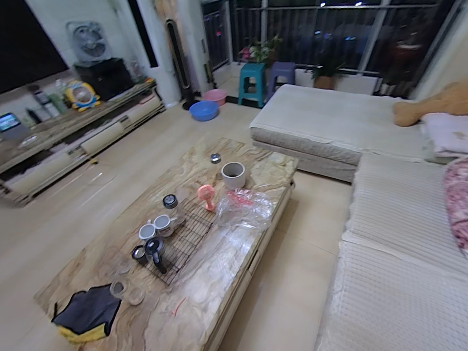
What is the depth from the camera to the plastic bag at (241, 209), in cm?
106.8
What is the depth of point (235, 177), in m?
1.117
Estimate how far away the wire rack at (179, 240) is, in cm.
100.3
